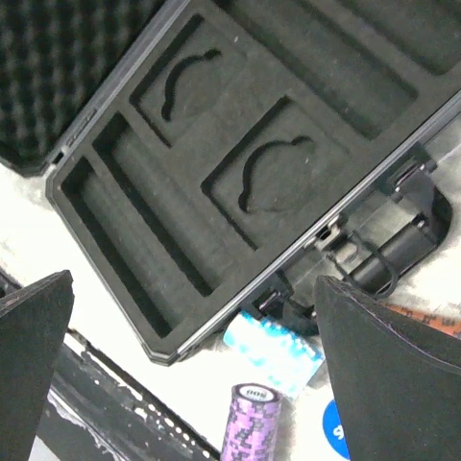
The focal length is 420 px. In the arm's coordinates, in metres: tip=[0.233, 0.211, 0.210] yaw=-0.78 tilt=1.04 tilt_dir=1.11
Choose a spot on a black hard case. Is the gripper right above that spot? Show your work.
Black hard case: at (221, 122)
Going straight down, the gripper lands at: (323, 272)
Gap right in the picture ≈ -0.057 m
Gap up in the picture ≈ 0.111 m
Picture right, in the arm's axes = (cos(yaw), sin(yaw)) = (cos(-0.78), sin(-0.78)) = (0.711, -0.703)
Picture up, in the arm's axes = (-sin(yaw), cos(yaw)) = (0.703, 0.711)
Move = gap right × picture right + gap up × picture up = -0.057 × (0.711, -0.703) + 0.111 × (0.703, 0.711) = (0.038, 0.119) m
New position = tip + move = (0.233, 0.211) + (0.038, 0.119) = (0.271, 0.330) m
Distance to move = √(0.038² + 0.119²) = 0.125 m
Lined up (within 0.02 m)? 0.125 ≥ 0.02, so no
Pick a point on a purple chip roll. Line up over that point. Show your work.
Purple chip roll: at (249, 442)
Going straight down, the gripper lands at: (323, 272)
Gap right in the picture ≈ -0.049 m
Gap up in the picture ≈ -0.123 m
Picture right, in the arm's axes = (cos(yaw), sin(yaw)) = (cos(-0.78), sin(-0.78)) = (0.711, -0.703)
Picture up, in the arm's axes = (-sin(yaw), cos(yaw)) = (0.703, 0.711)
Move = gap right × picture right + gap up × picture up = -0.049 × (0.711, -0.703) + (-0.123) × (0.703, 0.711) = (-0.121, -0.053) m
New position = tip + move = (0.233, 0.211) + (-0.121, -0.053) = (0.112, 0.158) m
Distance to move = √((-0.121)² + (-0.053)²) = 0.132 m
Already lined up (within 0.02 m)? 0.132 ≥ 0.02, so no
